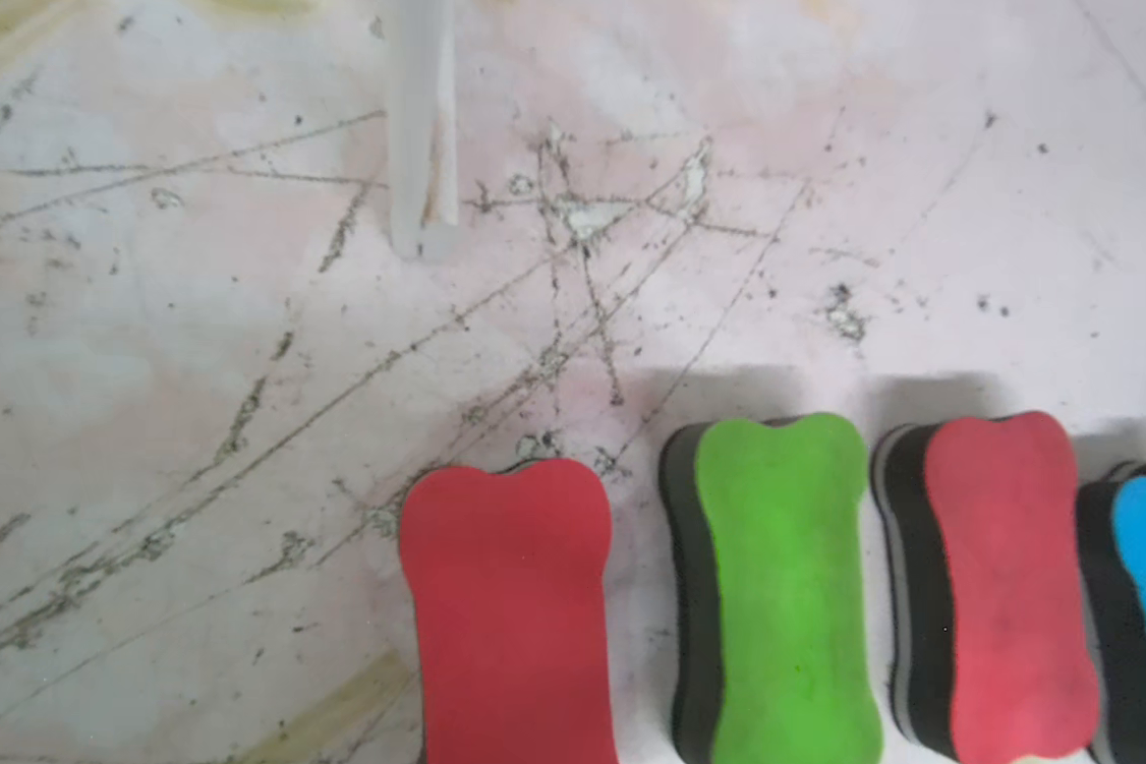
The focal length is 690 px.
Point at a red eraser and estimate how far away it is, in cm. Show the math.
Location: (503, 540)
Endpoints: (423, 686), (608, 675)
Size in pixels = sqrt((608 - 423)^2 + (686 - 675)^2) = 185 px
True size ≈ 3.2 cm
Distance = focal length * true size / size in pixels = 690 * 3.2 / 185 = 11.9 cm
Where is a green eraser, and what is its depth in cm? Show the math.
Location: (775, 722)
Endpoints: (680, 618), (862, 608)
Size in pixels = sqrt((862 - 680)^2 + (618 - 608)^2) = 182 px
True size ≈ 3.6 cm
Distance = focal length * true size / size in pixels = 690 * 3.6 / 182 = 13.6 cm
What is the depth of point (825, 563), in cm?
13.4
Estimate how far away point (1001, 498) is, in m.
0.147
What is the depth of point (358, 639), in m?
0.134
